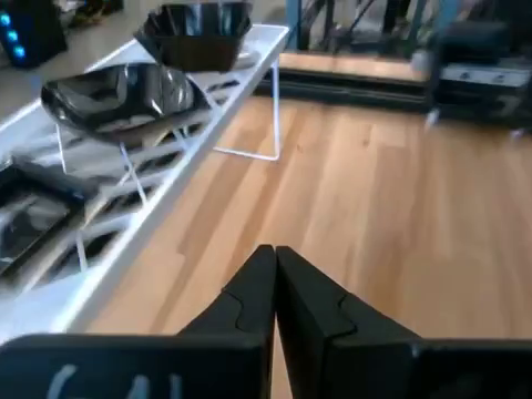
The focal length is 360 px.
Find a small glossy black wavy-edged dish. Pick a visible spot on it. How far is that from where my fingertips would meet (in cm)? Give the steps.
Where the fingertips would meet: pixel (279, 267), depth ≈ 11.0 cm
Small glossy black wavy-edged dish: pixel (116, 103), depth ≈ 18.0 cm
Forward = object depth − fingertip depth = 18.0 − 11.0 = 7.0 cm
Right of the fingertips ≈ -7.5 cm
Down from the fingertips ≈ -7.0 cm
Total distance = √(forward² + right² + down²) = √(7.0² + (-7.5)² + (-7.0)²) = 12.4 cm
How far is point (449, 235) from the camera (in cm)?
31.9
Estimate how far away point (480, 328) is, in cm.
25.6
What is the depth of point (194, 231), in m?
0.338
